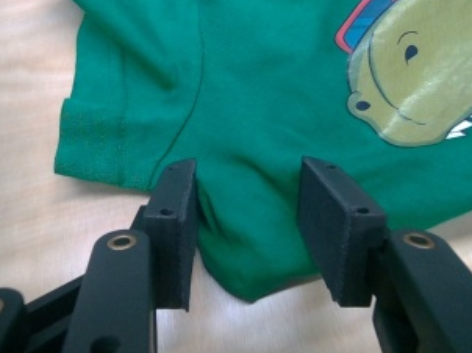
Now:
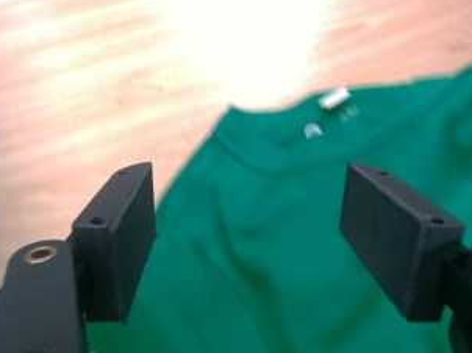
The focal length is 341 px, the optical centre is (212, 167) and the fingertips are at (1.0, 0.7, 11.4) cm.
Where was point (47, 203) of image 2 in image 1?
[24, 81]
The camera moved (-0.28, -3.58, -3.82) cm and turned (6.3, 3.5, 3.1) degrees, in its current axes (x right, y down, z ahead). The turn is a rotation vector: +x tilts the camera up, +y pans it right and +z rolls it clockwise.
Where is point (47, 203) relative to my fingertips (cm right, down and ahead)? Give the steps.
Match in image 1: (24, 81)
Lens distortion: small
Without the rotation = (24, 81) rotated by (-6.3, -3.5, -3.1) degrees = (-3, 128)
Shift in y = 128 - 203 = -75 px
Pixels from centre = 128 - 167 = -39 px
Depth = (focal length · move down - pixels from centre · move ahead) / shift = (341 · (-3.58) - (-39) · (-3.82)) / (-75) = (-1220.78 - 148.98) / (-75) = -1369.76 / (-75) = 18.3 cm
Right of the camera = (x - centre x) · depth / focal length = (47 - 212) · 18.3 / 341 = -8.9 cm
Down from the camera = (y - centre y) · depth / focal length = (203 - 167) · 18.3 / 341 = 1.9 cm
From the fingertips = (right, down, depth) - fingertips = (-8.9, 1.9, 18.3) - (1.0, 0.7, 11.4) = (-9.9, 1.2, 6.9) cm
Is that point where the fingertips would close? no
